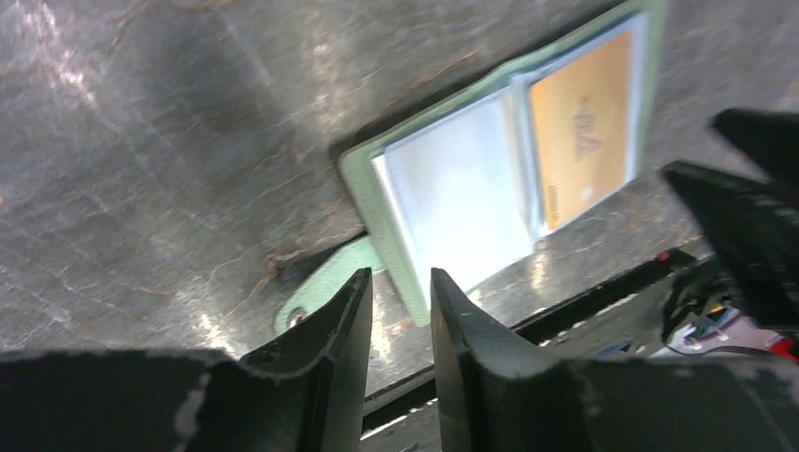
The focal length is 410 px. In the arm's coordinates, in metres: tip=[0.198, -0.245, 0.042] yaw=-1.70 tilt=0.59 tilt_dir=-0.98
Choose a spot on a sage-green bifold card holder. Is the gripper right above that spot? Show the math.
Sage-green bifold card holder: pixel (495, 167)
Going straight down, the gripper lands at: (369, 241)
Gap right in the picture ≈ 0.055 m
Gap up in the picture ≈ 0.026 m
Picture right, in the arm's axes = (cos(yaw), sin(yaw)) = (cos(-1.70), sin(-1.70)) = (-0.129, -0.992)
Picture up, in the arm's axes = (-sin(yaw), cos(yaw)) = (0.992, -0.129)
Move = gap right × picture right + gap up × picture up = 0.055 × (-0.129, -0.992) + 0.026 × (0.992, -0.129) = (0.019, -0.058) m
Goal = tip + move = (0.198, -0.245) + (0.019, -0.058) = (0.217, -0.303) m
Length of the move = √(0.019² + (-0.058)²) = 0.061 m
Lined up (within 0.02 m)? 0.061 ≥ 0.02, so no
